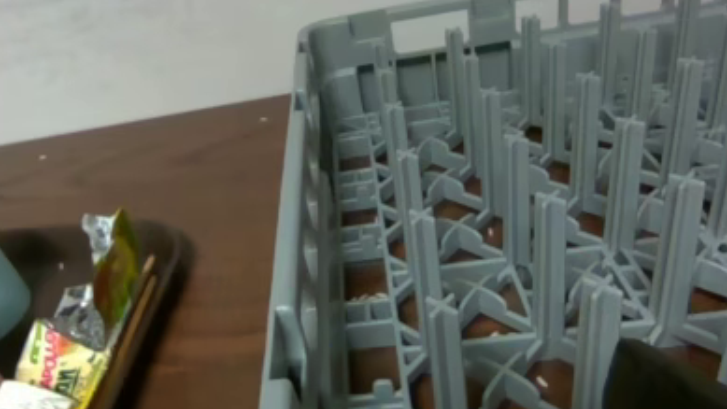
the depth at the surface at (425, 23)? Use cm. 56.2 centimetres
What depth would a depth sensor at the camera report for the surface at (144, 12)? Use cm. 54.8 centimetres
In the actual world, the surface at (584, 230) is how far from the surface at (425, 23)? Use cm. 27.2 centimetres
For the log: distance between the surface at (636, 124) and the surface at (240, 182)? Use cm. 28.5 centimetres
